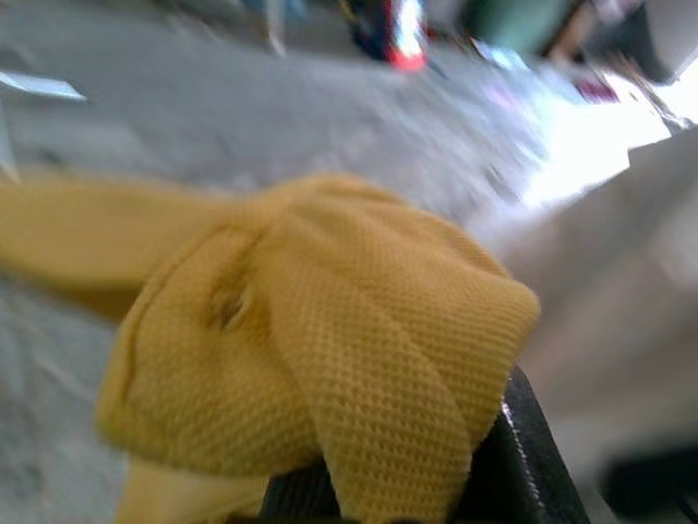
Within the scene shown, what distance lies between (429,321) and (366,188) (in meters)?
0.04

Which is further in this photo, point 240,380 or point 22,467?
point 22,467

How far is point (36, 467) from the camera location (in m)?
0.67

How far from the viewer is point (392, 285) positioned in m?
0.06

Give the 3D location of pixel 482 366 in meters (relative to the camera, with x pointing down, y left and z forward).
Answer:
(0.015, -0.018, 0.058)

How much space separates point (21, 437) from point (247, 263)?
84.6 centimetres

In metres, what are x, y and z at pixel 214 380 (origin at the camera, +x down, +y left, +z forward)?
(0.016, 0.018, 0.057)

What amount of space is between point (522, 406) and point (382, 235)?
0.03 m

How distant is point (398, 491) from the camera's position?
0.05 meters

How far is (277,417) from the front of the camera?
0.06 m

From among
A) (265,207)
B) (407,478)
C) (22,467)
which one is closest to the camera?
(407,478)

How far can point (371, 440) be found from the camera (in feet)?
0.17

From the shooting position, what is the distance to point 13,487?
65.1 centimetres

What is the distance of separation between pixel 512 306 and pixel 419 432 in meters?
0.02

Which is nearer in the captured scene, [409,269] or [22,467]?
[409,269]

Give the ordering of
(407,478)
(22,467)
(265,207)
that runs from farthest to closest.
(22,467) > (265,207) > (407,478)

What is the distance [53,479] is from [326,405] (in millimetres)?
826

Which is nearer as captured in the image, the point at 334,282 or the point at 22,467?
the point at 334,282

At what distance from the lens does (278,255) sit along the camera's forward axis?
6.7 cm

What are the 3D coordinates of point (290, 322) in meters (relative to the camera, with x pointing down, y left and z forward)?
(0.009, 0.008, 0.059)

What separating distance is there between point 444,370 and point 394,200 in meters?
0.04

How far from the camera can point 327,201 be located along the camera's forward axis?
7.5 centimetres

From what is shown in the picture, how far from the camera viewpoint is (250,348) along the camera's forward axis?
2.37 inches
